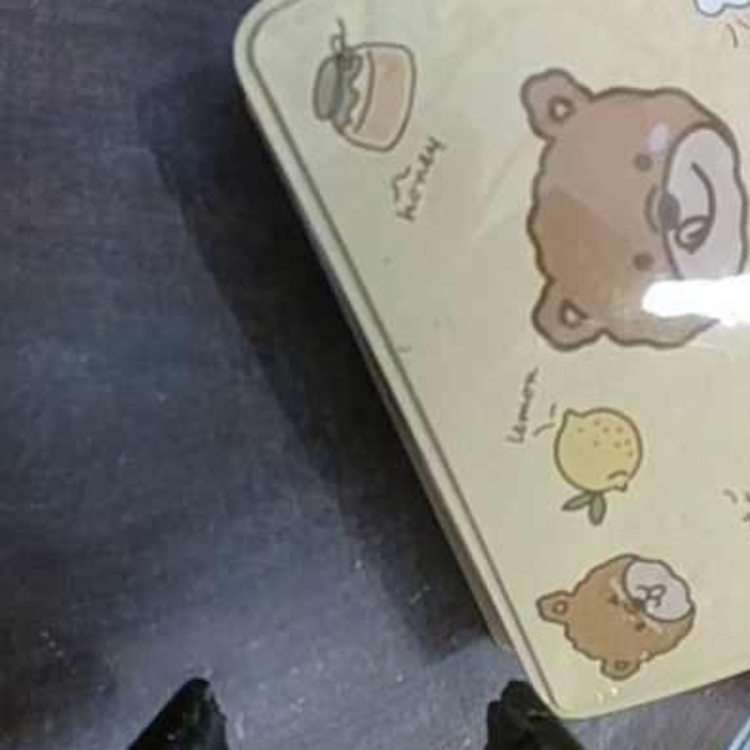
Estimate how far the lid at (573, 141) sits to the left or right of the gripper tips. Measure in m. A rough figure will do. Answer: right by 0.04
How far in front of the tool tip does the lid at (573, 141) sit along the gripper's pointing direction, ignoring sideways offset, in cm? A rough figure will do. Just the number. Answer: 5
